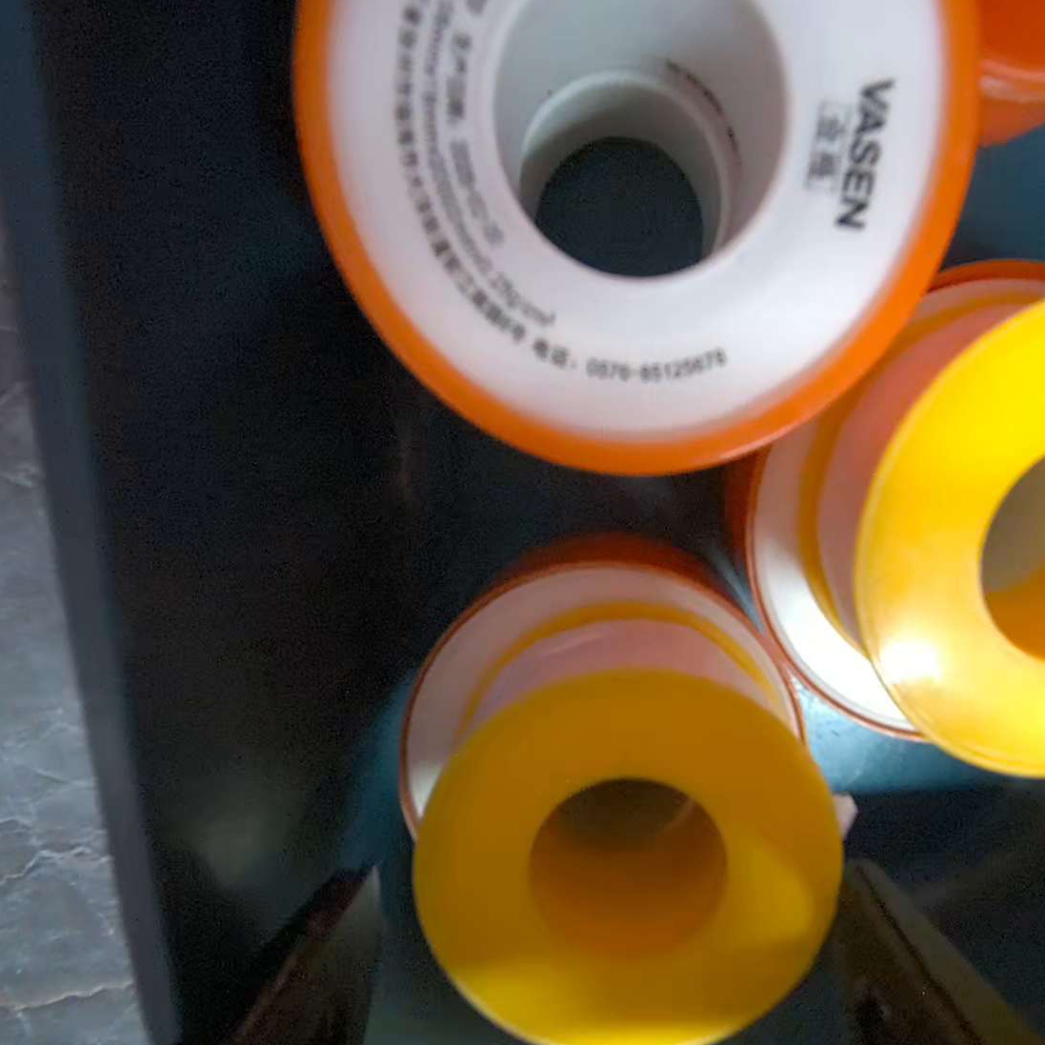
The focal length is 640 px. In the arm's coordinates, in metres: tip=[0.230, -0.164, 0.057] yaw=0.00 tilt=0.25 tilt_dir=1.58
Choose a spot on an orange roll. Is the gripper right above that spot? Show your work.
Orange roll: pixel (635, 382)
Spot straight below the gripper: (604, 898)
Offset right in the picture ~ 0.003 m
Offset up in the picture ~ 0.069 m
Picture right, in the arm's axes = (cos(yaw), sin(yaw)) = (cos(0.00), sin(0.00)) = (1.000, 0.000)
Picture up, in the arm's axes = (-sin(yaw), cos(yaw)) = (0.000, 1.000)
Move = offset right * picture right + offset up * picture up = 0.003 * (1.000, 0.000) + 0.069 * (0.000, 1.000) = (0.003, 0.069) m
New position = tip + move = (0.230, -0.164) + (0.003, 0.069) = (0.233, -0.095) m
Length of the move = sqrt(0.003**2 + 0.069**2) = 0.069 m
Lined up (within 0.02 m)? 0.069 >= 0.02, so no
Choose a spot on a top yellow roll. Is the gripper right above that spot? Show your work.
Top yellow roll: pixel (627, 995)
Spot straight below the gripper: (604, 898)
Offset right in the picture ~ 0.003 m
Offset up in the picture ~ -0.010 m
Picture right, in the arm's axes = (cos(yaw), sin(yaw)) = (cos(0.00), sin(0.00)) = (1.000, 0.000)
Picture up, in the arm's axes = (-sin(yaw), cos(yaw)) = (0.000, 1.000)
Move = offset right * picture right + offset up * picture up = 0.003 * (1.000, 0.000) + (-0.010) * (0.000, 1.000) = (0.003, -0.010) m
New position = tip + move = (0.230, -0.164) + (0.003, -0.010) = (0.233, -0.174) m
Length of the move = sqrt(0.003**2 + (-0.010)**2) = 0.010 m
Lined up (within 0.02 m)? 0.010 < 0.02, so yes
